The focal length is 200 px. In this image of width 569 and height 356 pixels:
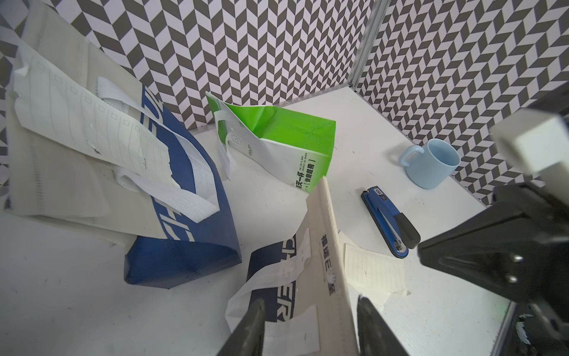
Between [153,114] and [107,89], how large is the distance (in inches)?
2.00

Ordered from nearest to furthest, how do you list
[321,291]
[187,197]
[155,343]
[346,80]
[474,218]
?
1. [321,291]
2. [474,218]
3. [187,197]
4. [155,343]
5. [346,80]

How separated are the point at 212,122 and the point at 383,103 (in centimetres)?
57.8

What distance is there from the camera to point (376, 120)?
663mm

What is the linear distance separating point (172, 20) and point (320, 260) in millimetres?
437

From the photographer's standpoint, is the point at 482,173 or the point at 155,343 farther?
the point at 482,173

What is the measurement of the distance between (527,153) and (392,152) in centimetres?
50.0

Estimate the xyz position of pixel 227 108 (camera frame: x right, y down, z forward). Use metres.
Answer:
(-0.136, -0.142, 0.364)

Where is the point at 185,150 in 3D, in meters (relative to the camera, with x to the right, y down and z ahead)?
(-0.156, -0.051, 0.266)

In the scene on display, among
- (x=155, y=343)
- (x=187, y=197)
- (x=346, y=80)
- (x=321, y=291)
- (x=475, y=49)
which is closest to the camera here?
(x=321, y=291)

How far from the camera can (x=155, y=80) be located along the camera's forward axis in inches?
14.87

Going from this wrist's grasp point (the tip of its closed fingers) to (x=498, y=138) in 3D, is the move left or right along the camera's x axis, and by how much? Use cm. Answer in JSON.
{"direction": "right", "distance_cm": 13.9}

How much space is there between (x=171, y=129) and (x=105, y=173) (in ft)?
0.417

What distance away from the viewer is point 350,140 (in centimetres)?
58.9

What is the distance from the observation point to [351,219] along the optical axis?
0.447 meters

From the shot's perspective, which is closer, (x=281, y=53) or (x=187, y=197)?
(x=187, y=197)

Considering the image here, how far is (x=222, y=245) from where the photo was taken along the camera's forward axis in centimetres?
25.1

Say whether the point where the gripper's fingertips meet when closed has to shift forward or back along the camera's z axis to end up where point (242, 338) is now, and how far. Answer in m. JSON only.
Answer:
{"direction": "back", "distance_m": 0.028}

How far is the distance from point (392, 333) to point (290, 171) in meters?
0.363

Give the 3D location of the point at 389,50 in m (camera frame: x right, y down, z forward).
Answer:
(0.279, -0.422, 0.636)

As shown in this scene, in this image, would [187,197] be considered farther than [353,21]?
No

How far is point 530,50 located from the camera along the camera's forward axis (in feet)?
1.401

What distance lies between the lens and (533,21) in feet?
1.341

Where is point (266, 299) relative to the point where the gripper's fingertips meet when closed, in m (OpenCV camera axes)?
(-0.035, 0.048, 0.099)

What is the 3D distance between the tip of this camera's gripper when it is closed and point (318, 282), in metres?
0.040

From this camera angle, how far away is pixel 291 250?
20.2 cm

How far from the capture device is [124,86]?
206 millimetres
